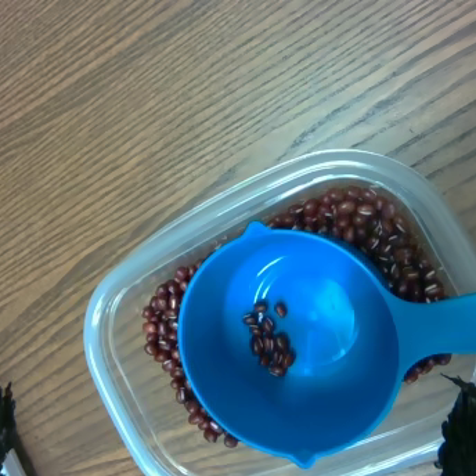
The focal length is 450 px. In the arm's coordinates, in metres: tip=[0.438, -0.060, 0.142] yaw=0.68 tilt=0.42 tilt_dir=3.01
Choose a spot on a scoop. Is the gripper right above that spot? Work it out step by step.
Scoop: pixel (288, 345)
Going straight down, the gripper lands at: (309, 292)
Offset right in the picture ≈ -0.009 m
Offset up in the picture ≈ -0.026 m
Picture right, in the arm's axes = (cos(yaw), sin(yaw)) = (cos(0.68), sin(0.68)) = (0.778, 0.629)
Picture up, in the arm's axes = (-sin(yaw), cos(yaw)) = (-0.629, 0.778)
Move = offset right × picture right + offset up × picture up = -0.009 × (0.778, 0.629) + (-0.026) × (-0.629, 0.778) = (0.009, -0.026) m
New position = tip + move = (0.438, -0.060) + (0.009, -0.026) = (0.447, -0.086) m
Length of the move = √(0.009² + (-0.026)²) = 0.028 m
Lined up (within 0.02 m)? 0.028 ≥ 0.02, so no
